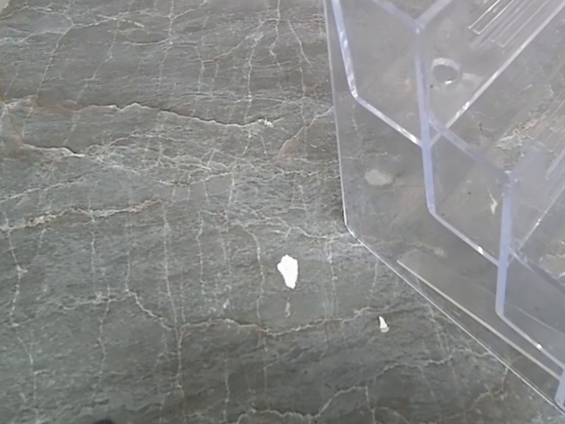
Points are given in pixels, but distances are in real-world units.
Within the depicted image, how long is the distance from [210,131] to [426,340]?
0.106 m

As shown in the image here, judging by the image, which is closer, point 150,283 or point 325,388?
point 325,388

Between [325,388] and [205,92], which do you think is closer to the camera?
[325,388]

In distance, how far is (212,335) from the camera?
173mm

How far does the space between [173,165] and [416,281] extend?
95 mm

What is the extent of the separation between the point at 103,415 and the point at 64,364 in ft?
0.064

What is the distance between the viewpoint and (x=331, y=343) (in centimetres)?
16.5

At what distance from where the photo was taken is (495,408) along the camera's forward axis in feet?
0.486

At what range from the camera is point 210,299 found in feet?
0.583

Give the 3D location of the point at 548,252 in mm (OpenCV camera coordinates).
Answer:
(88, 13, 166)

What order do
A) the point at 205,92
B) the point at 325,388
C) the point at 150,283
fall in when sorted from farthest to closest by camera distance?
the point at 205,92, the point at 150,283, the point at 325,388

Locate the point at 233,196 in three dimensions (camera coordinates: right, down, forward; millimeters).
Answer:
(-15, -6, 194)

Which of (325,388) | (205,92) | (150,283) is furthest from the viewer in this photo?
(205,92)

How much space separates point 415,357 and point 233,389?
0.172ft

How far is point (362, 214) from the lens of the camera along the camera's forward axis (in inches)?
7.15

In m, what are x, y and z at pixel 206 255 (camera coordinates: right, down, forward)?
(-0.022, 0.012, 0.185)

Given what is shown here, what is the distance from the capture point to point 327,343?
0.165 m

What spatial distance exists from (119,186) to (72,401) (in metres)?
0.066

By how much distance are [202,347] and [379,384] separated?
0.174ft

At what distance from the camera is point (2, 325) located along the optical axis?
0.185 metres

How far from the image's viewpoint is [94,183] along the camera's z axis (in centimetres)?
20.6

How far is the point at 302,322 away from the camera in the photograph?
0.169 meters

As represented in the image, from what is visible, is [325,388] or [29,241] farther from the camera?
[29,241]
